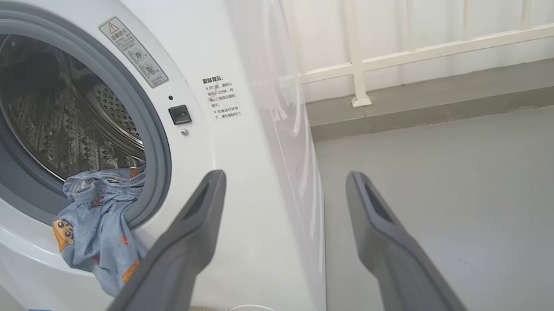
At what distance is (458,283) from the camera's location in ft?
1.776

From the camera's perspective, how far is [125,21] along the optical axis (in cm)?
28.6

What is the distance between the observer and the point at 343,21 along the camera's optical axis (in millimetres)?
915

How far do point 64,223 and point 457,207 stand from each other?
2.423ft

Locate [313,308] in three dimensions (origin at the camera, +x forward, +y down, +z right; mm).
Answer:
(462, 225, 54)

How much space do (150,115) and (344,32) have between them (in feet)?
2.539

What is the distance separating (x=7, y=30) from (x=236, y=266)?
0.390m

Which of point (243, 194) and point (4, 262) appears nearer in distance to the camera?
point (243, 194)

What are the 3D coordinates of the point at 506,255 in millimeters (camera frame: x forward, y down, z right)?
(557, 184, 420)

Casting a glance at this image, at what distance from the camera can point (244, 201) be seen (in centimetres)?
36.5

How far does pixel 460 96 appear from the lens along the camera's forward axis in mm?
924

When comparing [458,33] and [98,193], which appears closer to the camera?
[98,193]

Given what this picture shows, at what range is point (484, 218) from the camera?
2.074ft

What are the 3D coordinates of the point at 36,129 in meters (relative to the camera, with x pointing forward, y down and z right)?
(0.539, -0.046, -0.438)

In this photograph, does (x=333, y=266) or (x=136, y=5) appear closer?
(x=136, y=5)

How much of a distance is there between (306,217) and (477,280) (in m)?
0.329

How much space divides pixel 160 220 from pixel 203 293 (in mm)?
137

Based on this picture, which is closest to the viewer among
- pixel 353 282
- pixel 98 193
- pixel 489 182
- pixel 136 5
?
pixel 136 5

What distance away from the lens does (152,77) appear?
0.316m

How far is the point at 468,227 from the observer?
0.626 m

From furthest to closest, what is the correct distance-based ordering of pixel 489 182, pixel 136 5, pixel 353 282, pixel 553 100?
pixel 553 100, pixel 489 182, pixel 353 282, pixel 136 5

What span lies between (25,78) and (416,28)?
1005mm

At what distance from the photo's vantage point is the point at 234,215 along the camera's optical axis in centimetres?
37.9
